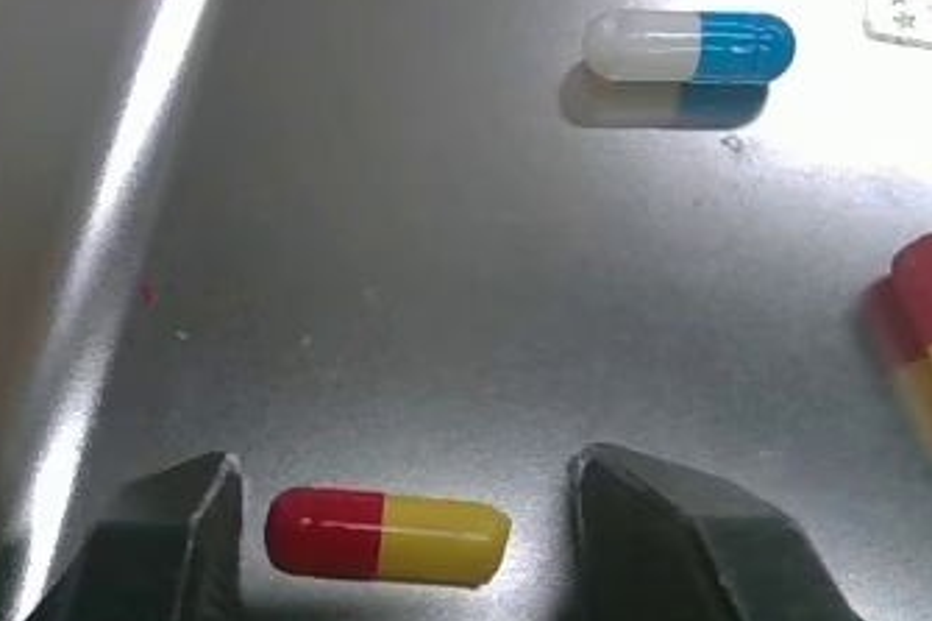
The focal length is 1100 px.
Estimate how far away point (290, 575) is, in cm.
10.0
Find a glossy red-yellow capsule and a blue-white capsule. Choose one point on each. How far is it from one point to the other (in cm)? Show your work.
Glossy red-yellow capsule: at (324, 530), depth ≈ 9.8 cm
Blue-white capsule: at (632, 43), depth ≈ 11.4 cm
Gap in the image plane ≈ 5.9 cm
Depth gap = 11.4 - 9.8 = 1.6 cm
Distance = √(gap in the image plane² + depth gap²) = √(5.9² + 1.6²) = 6.1 cm
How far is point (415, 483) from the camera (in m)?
0.102
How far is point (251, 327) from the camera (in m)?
0.108
